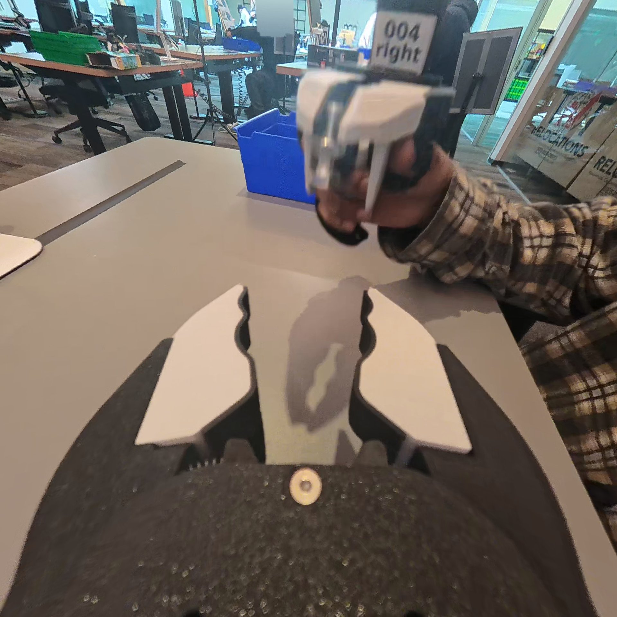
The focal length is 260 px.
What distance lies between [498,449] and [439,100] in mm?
160

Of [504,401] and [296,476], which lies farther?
[504,401]

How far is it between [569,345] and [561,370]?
2.8 centimetres

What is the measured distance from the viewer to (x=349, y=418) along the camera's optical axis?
0.080 m

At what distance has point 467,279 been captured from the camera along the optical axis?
14.20 inches

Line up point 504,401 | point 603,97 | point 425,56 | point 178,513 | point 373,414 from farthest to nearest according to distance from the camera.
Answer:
point 603,97 → point 504,401 → point 425,56 → point 373,414 → point 178,513

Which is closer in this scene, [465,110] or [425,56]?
[425,56]

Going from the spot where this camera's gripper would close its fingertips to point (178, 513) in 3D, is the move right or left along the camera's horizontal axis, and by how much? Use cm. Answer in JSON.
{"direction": "left", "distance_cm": 2.2}

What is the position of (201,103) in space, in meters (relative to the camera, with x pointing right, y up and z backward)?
(-1.786, 3.425, -4.328)

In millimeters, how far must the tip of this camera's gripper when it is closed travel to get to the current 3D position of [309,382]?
115

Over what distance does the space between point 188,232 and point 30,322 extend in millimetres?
205

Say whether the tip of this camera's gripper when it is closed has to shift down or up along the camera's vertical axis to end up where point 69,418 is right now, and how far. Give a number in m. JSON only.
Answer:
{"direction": "down", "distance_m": 0.091}

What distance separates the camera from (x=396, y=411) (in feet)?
0.223

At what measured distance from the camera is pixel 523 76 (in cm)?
372.6

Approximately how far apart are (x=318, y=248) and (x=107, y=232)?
0.974 feet

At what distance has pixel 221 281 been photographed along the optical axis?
313mm

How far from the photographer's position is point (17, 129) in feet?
9.014

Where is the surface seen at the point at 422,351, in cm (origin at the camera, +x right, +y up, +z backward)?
(3.9, -1.5, -8.7)

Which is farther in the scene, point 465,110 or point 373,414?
point 465,110

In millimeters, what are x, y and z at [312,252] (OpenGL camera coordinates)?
(6, 80, -373)

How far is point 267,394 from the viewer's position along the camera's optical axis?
0.220 metres

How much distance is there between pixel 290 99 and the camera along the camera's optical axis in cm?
440.7

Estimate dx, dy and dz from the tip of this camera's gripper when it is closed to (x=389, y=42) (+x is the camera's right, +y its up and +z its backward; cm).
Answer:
(5.8, 17.8, -4.0)

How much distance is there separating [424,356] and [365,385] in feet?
0.082

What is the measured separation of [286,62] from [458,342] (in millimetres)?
4281

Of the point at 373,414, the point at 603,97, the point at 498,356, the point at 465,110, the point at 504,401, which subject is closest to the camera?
the point at 373,414

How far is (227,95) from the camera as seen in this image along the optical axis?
3.523 meters
